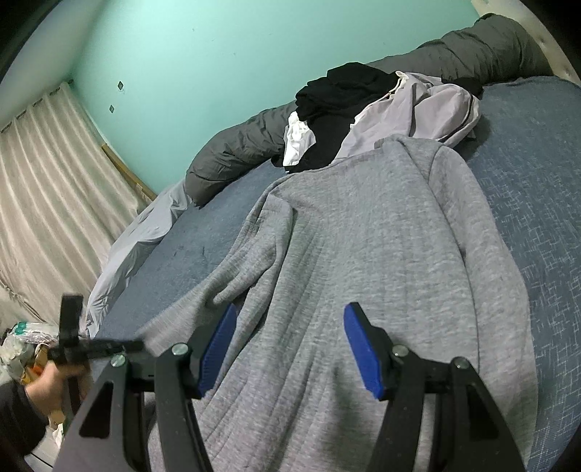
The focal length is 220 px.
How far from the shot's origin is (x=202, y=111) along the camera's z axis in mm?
1099

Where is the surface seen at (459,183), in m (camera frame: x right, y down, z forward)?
(0.169, -0.066, 0.167)

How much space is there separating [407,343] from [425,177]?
0.186 meters

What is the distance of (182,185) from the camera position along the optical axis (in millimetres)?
1297

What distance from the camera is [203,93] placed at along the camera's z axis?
1.006 meters

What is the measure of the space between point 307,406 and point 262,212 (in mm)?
358

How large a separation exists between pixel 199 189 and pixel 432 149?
3.134 ft

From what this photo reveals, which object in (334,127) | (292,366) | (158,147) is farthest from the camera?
(158,147)

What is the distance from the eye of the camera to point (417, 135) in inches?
12.39

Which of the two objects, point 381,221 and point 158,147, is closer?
point 381,221

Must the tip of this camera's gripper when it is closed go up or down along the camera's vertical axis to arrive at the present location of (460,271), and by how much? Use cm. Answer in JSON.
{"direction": "up", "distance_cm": 2.1}

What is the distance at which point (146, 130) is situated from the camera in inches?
49.96

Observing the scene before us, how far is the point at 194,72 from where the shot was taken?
0.903 metres

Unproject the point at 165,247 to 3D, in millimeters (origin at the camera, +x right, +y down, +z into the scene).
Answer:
(-556, -11, 894)

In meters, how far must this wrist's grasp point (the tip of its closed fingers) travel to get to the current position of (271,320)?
0.105

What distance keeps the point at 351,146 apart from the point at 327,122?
13.6 cm

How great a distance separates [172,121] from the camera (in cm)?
118.0

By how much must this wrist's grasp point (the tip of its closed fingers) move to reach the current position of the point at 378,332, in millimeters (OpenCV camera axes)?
(38, 0, -41)

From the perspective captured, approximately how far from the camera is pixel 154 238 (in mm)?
1034

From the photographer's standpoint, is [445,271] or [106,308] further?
[106,308]

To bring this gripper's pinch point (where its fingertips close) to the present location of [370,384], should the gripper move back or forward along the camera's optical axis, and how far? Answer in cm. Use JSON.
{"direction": "back", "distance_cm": 5.8}

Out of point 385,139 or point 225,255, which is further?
point 225,255

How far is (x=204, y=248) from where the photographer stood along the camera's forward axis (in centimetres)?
58.2

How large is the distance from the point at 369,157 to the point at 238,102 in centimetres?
106.3

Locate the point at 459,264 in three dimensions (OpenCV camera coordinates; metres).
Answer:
(0.129, 0.011, 0.134)

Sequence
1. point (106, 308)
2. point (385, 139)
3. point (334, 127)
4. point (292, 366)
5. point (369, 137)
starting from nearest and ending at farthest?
point (292, 366) → point (385, 139) → point (369, 137) → point (334, 127) → point (106, 308)

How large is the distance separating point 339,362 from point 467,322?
0.102 meters
